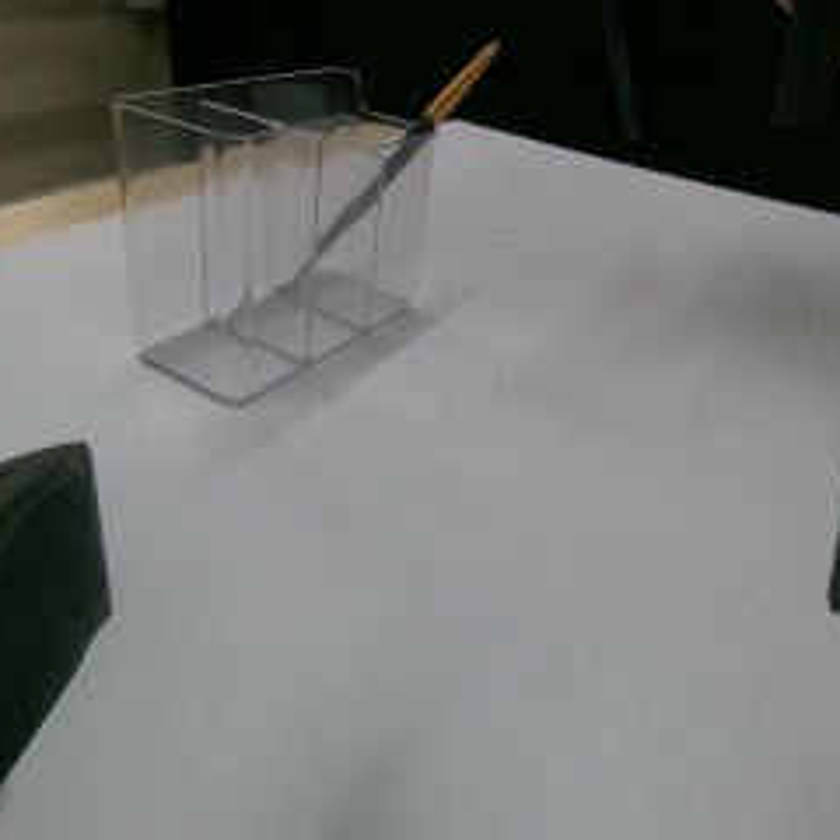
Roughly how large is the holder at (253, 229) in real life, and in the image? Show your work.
Real size ≈ 12.3 cm
Edge pixels: (265, 80), (299, 368)
Apparent size = √((299 − 265)² + (368 − 80)²) = 290 px
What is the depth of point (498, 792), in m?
0.17
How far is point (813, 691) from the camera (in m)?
0.21
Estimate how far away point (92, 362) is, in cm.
30.7
